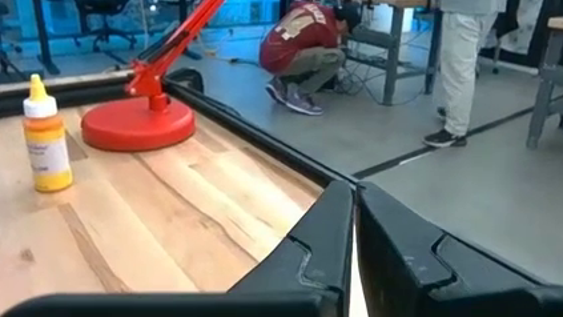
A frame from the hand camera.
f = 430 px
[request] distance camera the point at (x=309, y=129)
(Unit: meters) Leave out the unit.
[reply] 2.539
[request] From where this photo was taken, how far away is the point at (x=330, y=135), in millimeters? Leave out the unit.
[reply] 2463
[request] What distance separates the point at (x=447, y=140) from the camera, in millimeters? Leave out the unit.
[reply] 2382
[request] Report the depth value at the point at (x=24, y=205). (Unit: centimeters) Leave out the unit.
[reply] 44.9
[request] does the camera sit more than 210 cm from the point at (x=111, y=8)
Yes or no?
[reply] yes
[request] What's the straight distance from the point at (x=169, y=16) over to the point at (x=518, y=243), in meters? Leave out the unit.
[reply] 3.401
